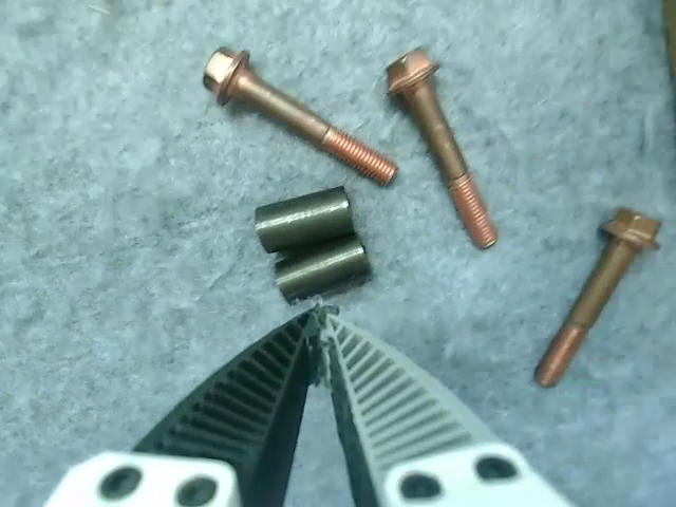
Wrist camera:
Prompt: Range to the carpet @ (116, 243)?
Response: 19.0 centimeters

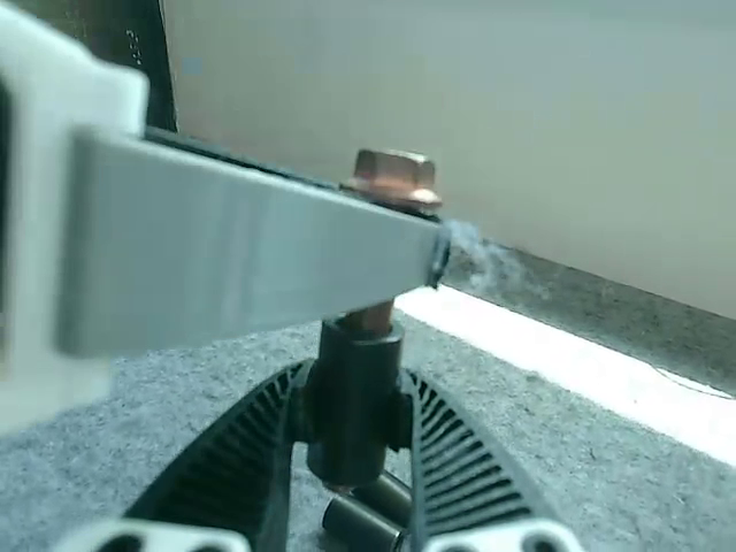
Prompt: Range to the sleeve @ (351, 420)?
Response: 11.6 centimeters

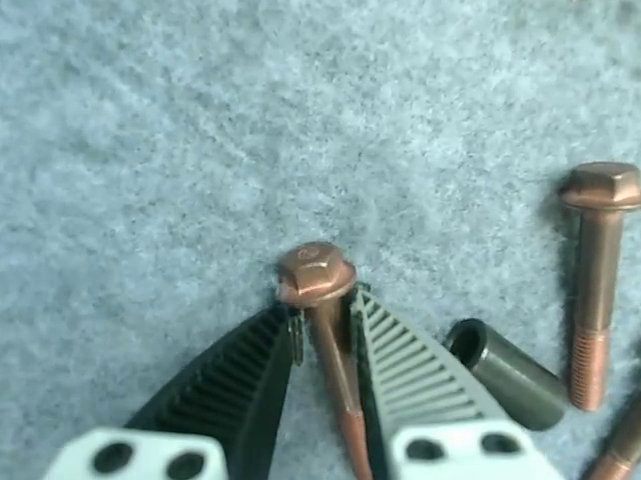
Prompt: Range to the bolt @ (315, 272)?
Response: 10.9 centimeters

